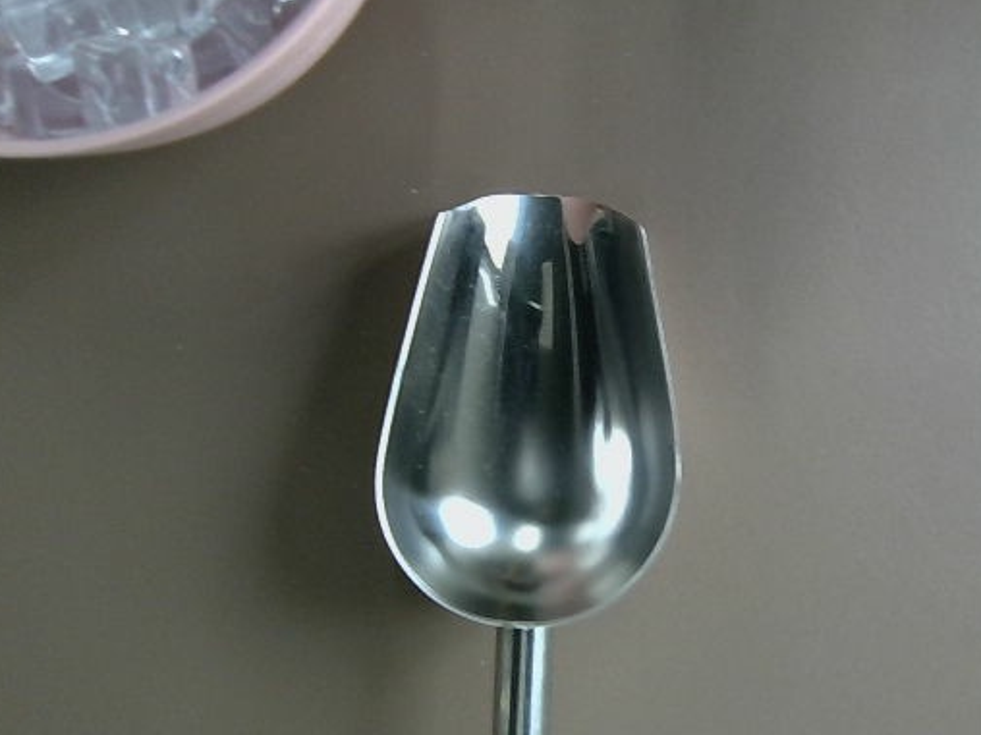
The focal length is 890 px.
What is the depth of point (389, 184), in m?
0.31
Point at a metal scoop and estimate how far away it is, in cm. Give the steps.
Location: (530, 454)
Opposite edges: (379, 506), (640, 569)
Apparent size = √((640 − 379)² + (569 − 506)²) = 268 px
Actual size ≈ 8.6 cm
Distance from the camera = focal length × actual size / apparent size = 890 × 8.6 / 268 = 28.6 cm
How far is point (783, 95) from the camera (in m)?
0.32
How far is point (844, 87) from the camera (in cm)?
31.7
